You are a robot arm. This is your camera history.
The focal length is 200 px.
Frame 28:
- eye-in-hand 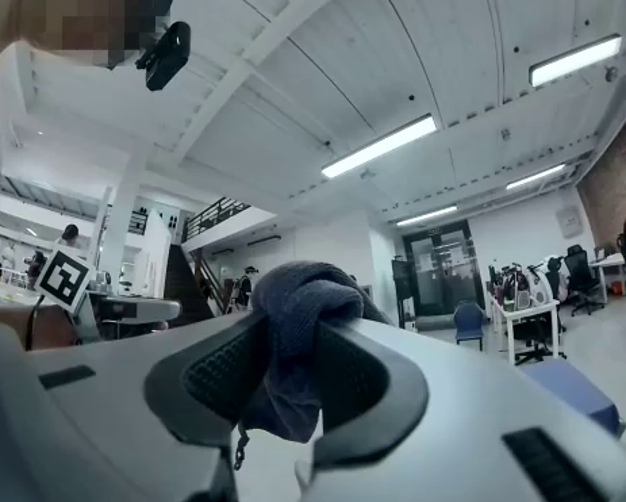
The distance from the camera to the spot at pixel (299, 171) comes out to 2.76 meters.
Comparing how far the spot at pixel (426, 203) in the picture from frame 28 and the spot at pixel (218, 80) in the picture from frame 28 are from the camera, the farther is the spot at pixel (426, 203) in the picture from frame 28.
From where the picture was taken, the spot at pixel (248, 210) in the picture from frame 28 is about 4.41 meters away.
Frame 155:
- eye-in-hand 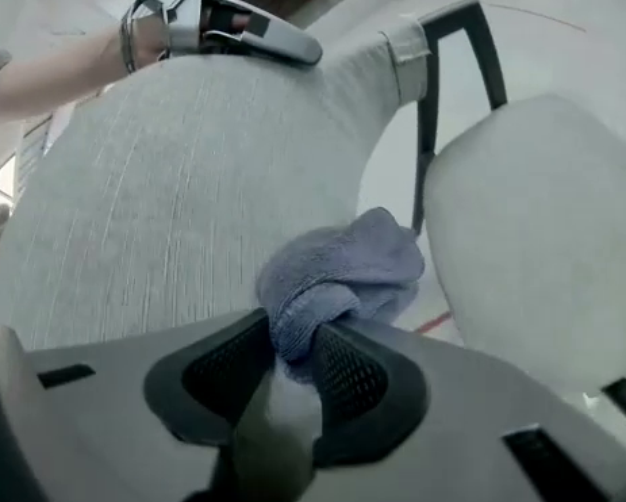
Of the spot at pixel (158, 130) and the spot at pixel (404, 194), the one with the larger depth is the spot at pixel (404, 194).
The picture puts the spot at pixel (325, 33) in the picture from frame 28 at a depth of 0.98 meters.
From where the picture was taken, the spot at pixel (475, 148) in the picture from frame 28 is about 2.37 meters away.
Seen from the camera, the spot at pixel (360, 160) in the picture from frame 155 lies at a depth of 0.23 meters.
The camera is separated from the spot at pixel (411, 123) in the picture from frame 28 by 1.45 meters.
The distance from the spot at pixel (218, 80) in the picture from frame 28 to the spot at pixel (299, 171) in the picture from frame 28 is 1.65 meters.
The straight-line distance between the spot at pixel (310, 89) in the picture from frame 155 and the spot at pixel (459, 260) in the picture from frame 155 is 0.28 meters.
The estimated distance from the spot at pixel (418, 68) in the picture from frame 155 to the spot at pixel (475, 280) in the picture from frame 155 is 0.29 meters.
